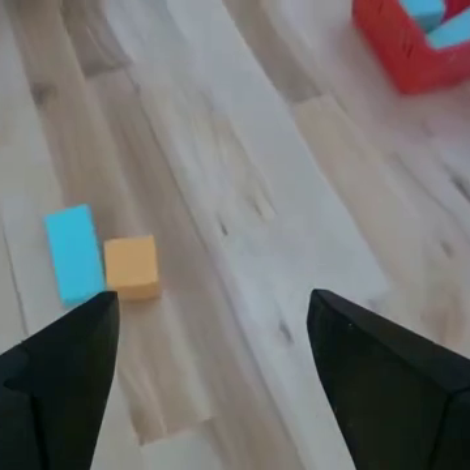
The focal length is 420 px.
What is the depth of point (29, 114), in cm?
32.0
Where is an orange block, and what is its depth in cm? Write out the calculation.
Location: (131, 252)
Edges: (130, 237), (134, 299)
Size in pixels = sqrt((134 - 130)^2 + (299 - 237)^2) = 62 px
True size ≈ 3.6 cm
Distance from the camera = focal length * true size / size in pixels = 420 * 3.6 / 62 = 24.4 cm
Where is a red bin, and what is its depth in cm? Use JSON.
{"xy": [423, 69], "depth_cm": 28.0}
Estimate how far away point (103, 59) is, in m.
0.337
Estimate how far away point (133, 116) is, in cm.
31.4
